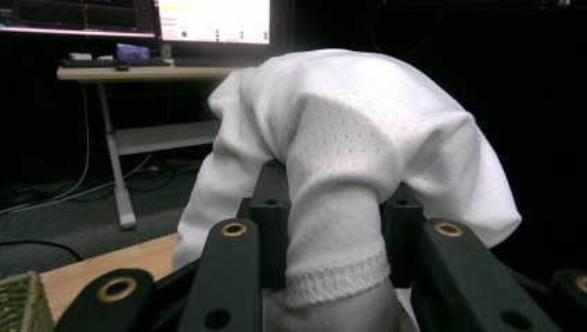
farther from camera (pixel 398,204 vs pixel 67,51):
pixel 67,51
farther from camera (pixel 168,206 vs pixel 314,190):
pixel 168,206
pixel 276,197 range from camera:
8.2 centimeters
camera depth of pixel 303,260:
7.9 centimeters
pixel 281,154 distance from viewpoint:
9.7 centimeters
